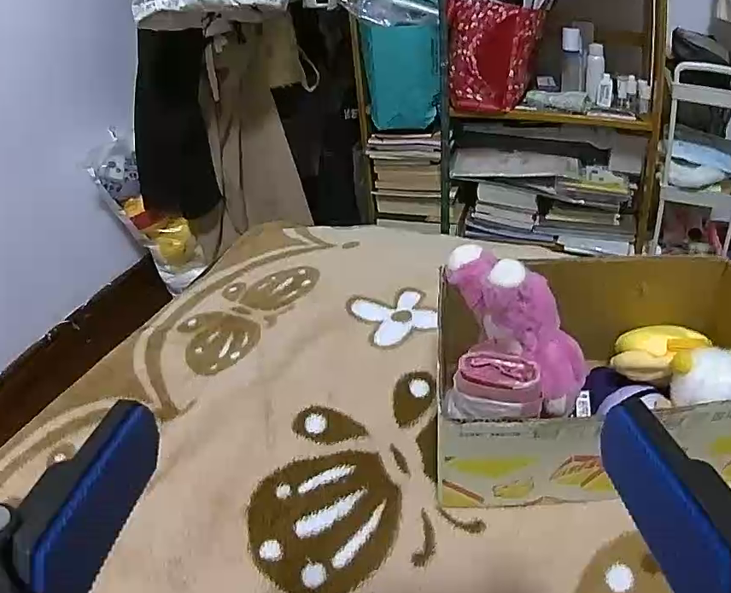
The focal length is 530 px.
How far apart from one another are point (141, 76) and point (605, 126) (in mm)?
1048

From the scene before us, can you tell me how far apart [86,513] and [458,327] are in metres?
0.365

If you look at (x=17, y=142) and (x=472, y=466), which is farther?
(x=17, y=142)

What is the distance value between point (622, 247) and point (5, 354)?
4.863ft

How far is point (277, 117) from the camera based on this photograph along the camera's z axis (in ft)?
3.778

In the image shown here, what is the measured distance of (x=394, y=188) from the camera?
123.3 cm

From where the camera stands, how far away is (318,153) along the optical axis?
130.1 cm

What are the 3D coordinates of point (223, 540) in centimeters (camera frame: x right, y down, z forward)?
(-10.0, 17.3, 33.4)

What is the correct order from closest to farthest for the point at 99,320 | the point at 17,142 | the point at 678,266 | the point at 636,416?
the point at 636,416
the point at 678,266
the point at 17,142
the point at 99,320

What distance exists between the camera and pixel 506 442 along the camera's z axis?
0.945 ft

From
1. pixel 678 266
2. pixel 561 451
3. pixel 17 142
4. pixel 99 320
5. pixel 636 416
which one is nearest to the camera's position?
pixel 636 416

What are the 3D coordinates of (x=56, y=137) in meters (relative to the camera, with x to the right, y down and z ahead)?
(-0.720, -0.352, 1.030)

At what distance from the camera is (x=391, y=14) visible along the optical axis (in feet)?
3.202

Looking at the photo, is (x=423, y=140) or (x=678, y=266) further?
(x=423, y=140)

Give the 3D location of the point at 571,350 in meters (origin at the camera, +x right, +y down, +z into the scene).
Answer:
(0.119, 0.033, 0.288)

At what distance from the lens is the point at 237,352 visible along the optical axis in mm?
515

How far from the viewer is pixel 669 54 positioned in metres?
0.873

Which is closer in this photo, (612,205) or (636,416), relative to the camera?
(636,416)

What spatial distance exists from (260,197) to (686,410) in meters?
1.134

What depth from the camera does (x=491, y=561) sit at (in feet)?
1.017

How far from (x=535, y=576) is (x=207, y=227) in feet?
3.667

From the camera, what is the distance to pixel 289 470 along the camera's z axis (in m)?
0.381

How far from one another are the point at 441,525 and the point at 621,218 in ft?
3.400
